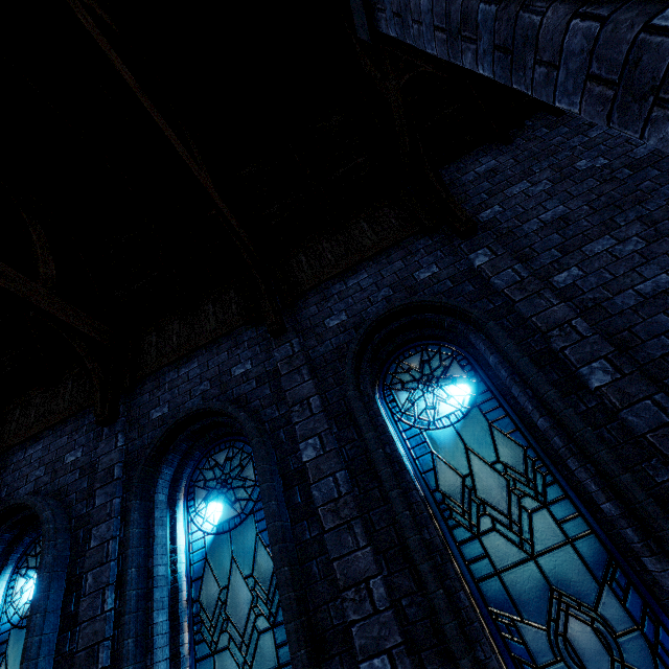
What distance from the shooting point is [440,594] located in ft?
8.68

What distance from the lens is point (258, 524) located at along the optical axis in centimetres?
405

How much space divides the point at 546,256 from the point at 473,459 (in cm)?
265

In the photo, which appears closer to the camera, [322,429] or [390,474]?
[390,474]

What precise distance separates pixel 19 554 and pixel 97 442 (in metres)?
1.96

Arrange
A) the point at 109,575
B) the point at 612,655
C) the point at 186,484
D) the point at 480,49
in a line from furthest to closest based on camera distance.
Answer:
the point at 186,484, the point at 109,575, the point at 612,655, the point at 480,49

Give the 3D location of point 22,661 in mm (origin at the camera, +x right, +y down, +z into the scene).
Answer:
(-3241, 3393, 3475)

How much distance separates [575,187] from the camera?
15.0 ft

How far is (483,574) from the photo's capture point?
10.2ft

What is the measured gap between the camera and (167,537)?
4.22 metres

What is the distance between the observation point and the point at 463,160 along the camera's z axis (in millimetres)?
5676

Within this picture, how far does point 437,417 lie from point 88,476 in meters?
4.98

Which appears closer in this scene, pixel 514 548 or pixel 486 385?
pixel 514 548

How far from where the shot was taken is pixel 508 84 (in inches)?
90.4

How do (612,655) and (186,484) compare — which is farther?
(186,484)

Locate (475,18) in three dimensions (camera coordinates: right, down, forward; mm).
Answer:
(956, -2149, 2273)

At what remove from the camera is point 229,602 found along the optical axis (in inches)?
146

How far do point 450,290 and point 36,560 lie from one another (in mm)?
7037

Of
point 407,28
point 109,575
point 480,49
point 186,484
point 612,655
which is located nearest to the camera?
point 480,49

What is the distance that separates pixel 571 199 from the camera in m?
4.51

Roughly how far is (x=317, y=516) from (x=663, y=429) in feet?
10.7

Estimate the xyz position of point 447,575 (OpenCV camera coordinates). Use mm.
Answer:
(964, 2048, 2844)

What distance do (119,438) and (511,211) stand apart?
6559 millimetres
